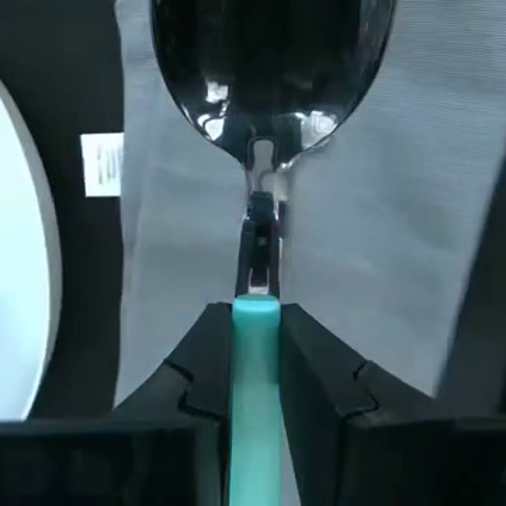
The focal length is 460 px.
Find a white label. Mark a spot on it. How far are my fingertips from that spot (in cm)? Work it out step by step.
Where the fingertips would meet: at (263, 332), depth ~ 10.9 cm
White label: at (101, 145), depth ~ 18.5 cm
Ahead = object depth - fingertip depth = 18.5 - 10.9 = 7.6 cm
Right of the fingertips ~ -5.8 cm
Down from the fingertips ~ -6.2 cm
Total distance = sqrt(ahead**2 + right**2 + down**2) = sqrt(7.6**2 + (-5.8)**2 + (-6.2)**2) = 11.4 cm
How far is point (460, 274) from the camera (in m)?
0.158
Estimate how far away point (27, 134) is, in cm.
18.6
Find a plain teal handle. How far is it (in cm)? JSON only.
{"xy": [255, 463], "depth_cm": 9.6}
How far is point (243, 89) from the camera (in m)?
0.110
